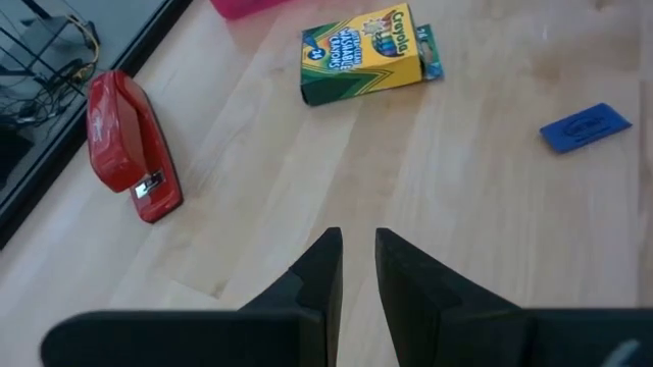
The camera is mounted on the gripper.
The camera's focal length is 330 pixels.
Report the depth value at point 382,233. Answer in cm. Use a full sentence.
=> Along the camera's viewing axis, point 382,233 is 10.0 centimetres out.
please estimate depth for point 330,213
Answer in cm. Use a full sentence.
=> Measured from the camera, point 330,213 is 23.8 centimetres away.
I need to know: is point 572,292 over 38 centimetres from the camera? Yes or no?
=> no
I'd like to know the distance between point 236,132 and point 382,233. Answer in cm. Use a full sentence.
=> As the crow flies, point 236,132 to point 382,233 is 23.6 centimetres.
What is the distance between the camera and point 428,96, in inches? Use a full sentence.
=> The z-distance from the camera to point 428,96 is 10.4 inches.
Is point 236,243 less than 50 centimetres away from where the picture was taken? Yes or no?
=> yes
